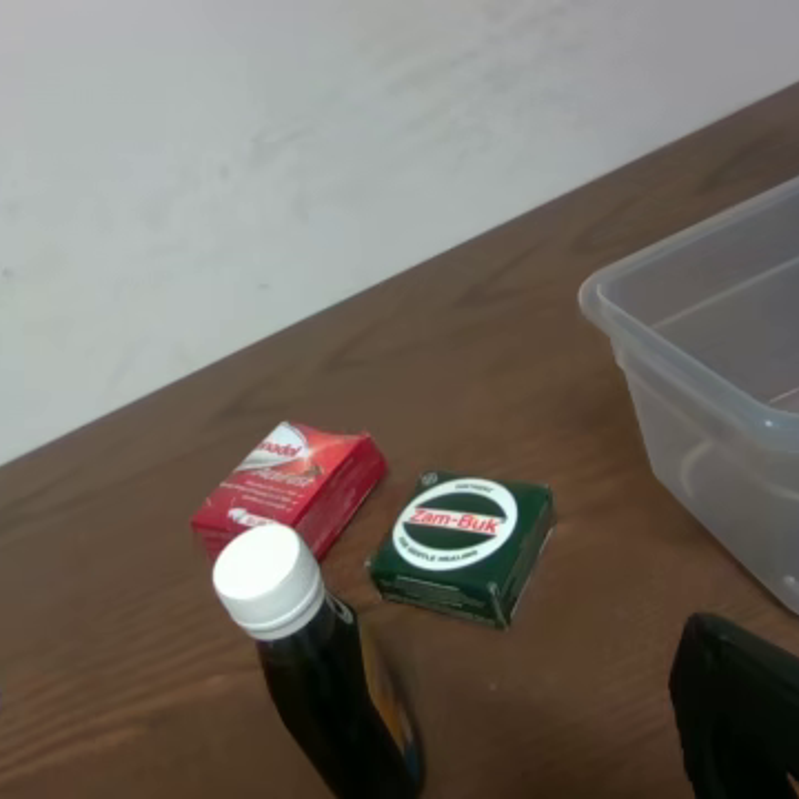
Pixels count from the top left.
To point right at the bottle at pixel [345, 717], I need to shift 11 mm to the right and 115 mm down.
The fingertips would draw level with the bottle after a forward move of 87 mm.
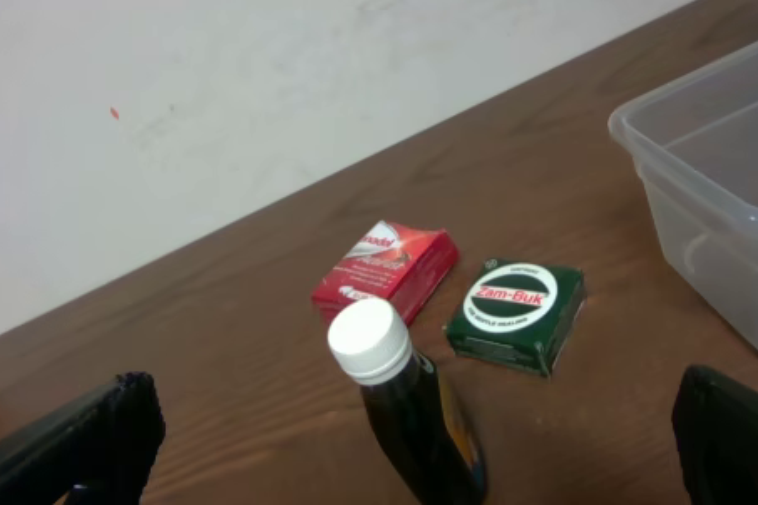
To point right at the bottle, I need to shift 8 mm to the right and 106 mm down.
The fingertips would draw level with the bottle after a forward move of 88 mm.
